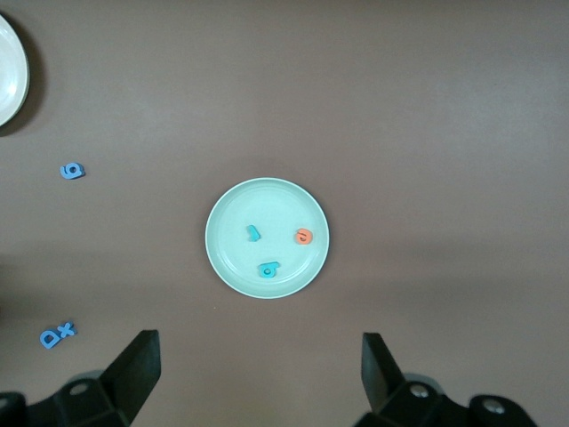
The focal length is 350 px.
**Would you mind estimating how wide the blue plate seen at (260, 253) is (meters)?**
Measured across, the blue plate seen at (260, 253) comes to 0.198 m.

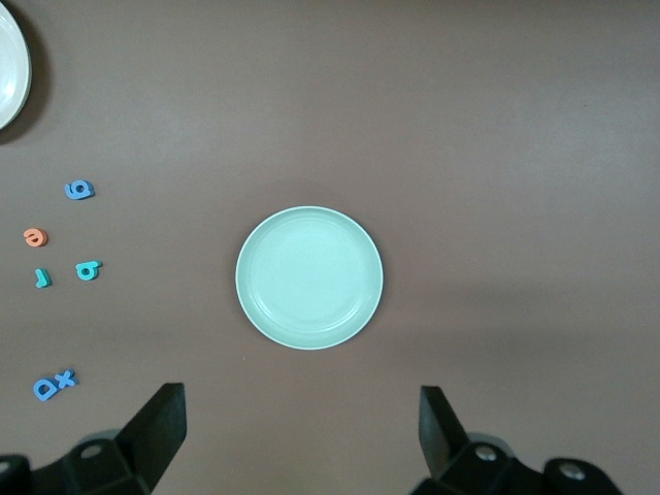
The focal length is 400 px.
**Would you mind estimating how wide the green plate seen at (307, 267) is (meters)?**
Measured across, the green plate seen at (307, 267) comes to 0.198 m.

